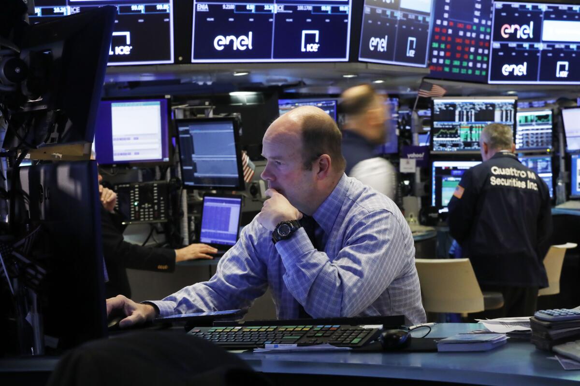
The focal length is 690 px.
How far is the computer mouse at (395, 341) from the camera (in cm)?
160.5
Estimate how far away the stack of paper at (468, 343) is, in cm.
159.1
